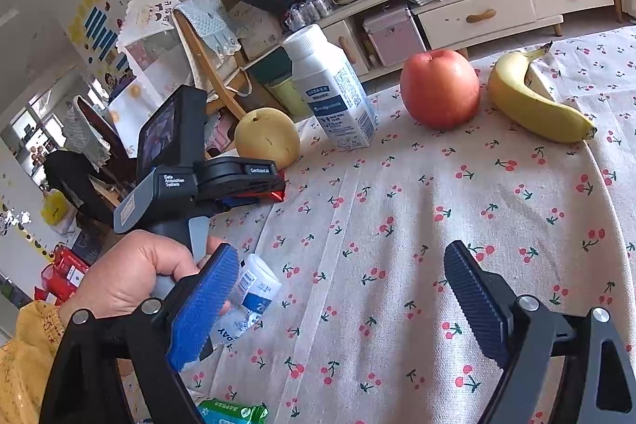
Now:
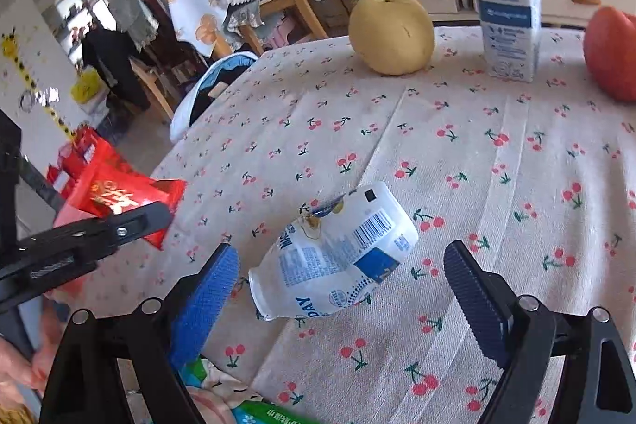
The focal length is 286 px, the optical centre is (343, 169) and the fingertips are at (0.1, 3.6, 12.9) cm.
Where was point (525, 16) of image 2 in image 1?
[339, 103]
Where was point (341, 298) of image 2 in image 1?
[240, 325]
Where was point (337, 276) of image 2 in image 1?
[236, 312]
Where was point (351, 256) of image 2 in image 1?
[239, 300]
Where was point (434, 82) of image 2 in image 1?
[301, 169]
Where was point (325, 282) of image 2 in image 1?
[230, 317]
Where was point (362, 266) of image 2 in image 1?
[246, 305]
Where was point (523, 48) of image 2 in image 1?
[349, 125]
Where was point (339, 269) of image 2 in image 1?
[236, 309]
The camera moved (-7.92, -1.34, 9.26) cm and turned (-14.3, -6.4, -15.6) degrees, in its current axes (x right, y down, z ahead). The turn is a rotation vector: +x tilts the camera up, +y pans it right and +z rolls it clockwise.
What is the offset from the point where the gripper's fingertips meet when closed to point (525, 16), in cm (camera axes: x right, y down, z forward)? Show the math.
Same point in image 1: (339, 103)
Lens distortion: too large to triangulate
Depth ≈ 15.1 cm
Right of the camera ≈ 12.9 cm
Down from the camera ≈ -10.8 cm
Offset = (right, down, depth) - fingertips = (12.9, -10.8, 15.1) - (0.1, 3.6, 12.9) = (12.8, -14.4, 2.2) cm
Between the fingers? no
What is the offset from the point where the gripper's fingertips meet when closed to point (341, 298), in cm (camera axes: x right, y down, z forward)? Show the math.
Same point in image 1: (240, 325)
Lens distortion: too large to triangulate
Depth ≈ 12.3 cm
Right of the camera ≈ -0.1 cm
Down from the camera ≈ 6.0 cm
Offset = (right, down, depth) - fingertips = (-0.1, 6.0, 12.3) - (0.1, 3.6, 12.9) = (-0.2, 2.4, -0.6) cm
Between the fingers? no
